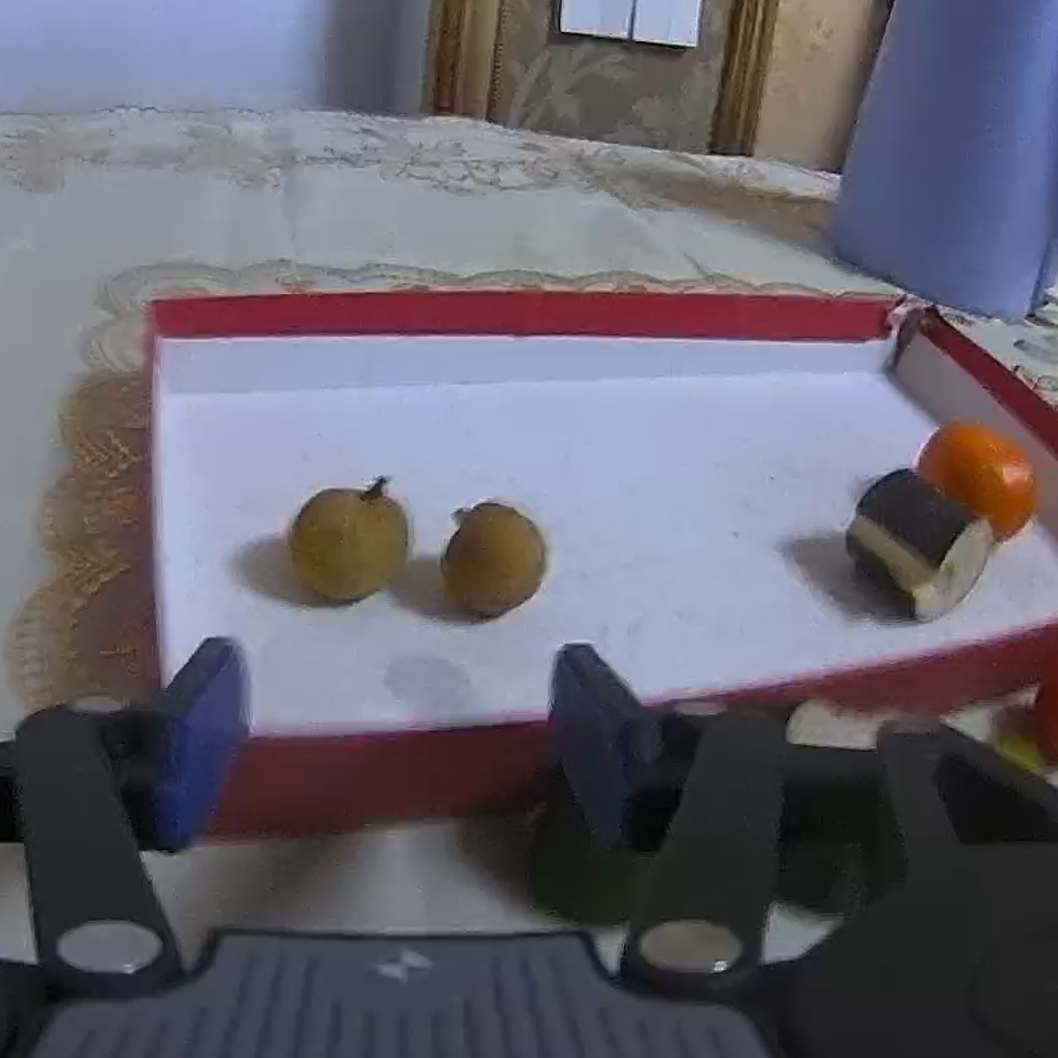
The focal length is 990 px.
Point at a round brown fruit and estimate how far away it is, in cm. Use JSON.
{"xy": [350, 532], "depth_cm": 23.2}
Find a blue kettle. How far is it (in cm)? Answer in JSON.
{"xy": [964, 172], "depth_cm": 47.7}
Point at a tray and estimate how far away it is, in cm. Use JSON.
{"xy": [691, 449], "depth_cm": 32.4}
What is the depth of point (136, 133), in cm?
61.0
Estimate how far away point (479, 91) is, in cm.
93.0
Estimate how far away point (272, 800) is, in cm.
17.3
